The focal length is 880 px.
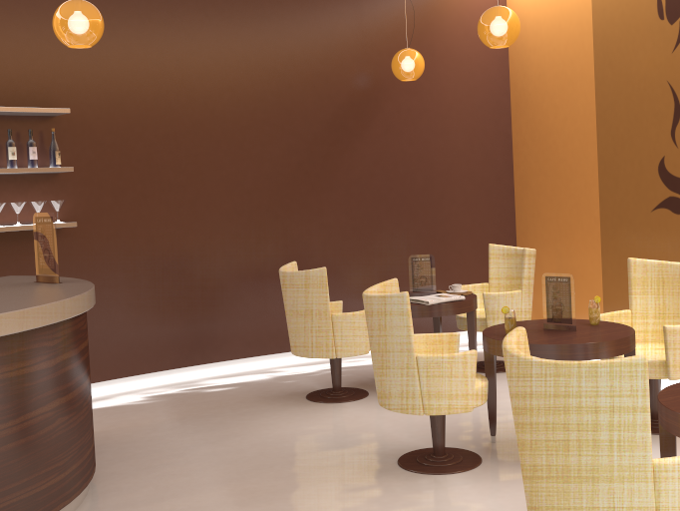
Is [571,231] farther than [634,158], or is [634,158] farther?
[571,231]

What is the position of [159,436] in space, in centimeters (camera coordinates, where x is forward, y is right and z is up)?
(590, -119, -119)

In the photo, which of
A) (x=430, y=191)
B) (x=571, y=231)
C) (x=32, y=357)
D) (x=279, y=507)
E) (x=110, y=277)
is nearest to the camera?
(x=32, y=357)

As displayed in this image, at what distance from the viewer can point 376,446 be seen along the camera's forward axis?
17.7ft

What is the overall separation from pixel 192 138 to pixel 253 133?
57 centimetres

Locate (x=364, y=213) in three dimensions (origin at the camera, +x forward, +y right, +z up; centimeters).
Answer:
(834, 23, 40)

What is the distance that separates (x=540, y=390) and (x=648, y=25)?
455 centimetres

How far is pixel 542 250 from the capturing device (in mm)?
8351

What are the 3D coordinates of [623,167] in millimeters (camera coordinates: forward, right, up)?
(6995, 2267, 705)

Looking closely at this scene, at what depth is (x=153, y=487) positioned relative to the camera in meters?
4.89

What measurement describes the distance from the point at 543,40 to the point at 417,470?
184 inches

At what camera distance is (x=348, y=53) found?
26.9 feet

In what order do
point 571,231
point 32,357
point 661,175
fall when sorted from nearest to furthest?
point 32,357
point 661,175
point 571,231

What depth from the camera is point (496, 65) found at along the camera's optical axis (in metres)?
8.68

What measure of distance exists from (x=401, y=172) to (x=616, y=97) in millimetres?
2223

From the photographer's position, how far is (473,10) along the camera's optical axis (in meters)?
8.57

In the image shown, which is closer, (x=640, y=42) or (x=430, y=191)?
(x=640, y=42)

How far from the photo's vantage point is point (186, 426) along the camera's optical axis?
6112 mm

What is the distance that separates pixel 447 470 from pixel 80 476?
1928mm

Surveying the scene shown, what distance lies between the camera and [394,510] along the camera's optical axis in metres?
4.35

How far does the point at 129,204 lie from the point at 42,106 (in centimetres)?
104

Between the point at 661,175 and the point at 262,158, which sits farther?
the point at 262,158

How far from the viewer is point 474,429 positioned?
5658mm
